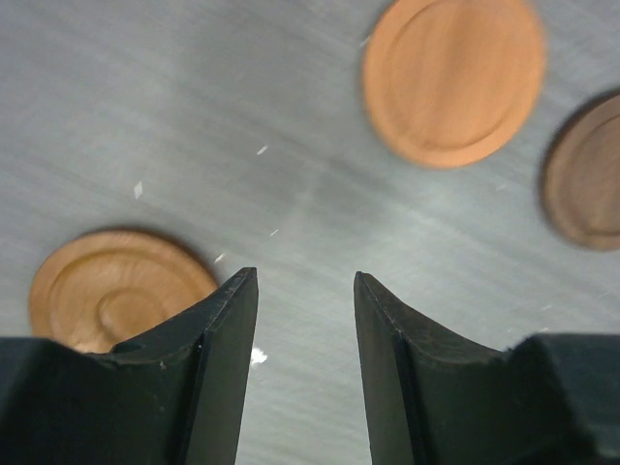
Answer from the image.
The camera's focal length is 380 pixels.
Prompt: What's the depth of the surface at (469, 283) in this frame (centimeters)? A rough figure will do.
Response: 23 cm.

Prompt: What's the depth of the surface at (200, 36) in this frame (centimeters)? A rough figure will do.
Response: 18 cm.

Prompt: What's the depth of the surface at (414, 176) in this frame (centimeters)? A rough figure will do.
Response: 21 cm.

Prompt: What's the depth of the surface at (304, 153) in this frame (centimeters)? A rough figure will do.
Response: 20 cm.

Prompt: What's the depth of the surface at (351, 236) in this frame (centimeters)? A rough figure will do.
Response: 22 cm.

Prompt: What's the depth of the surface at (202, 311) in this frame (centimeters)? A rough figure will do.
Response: 10 cm.

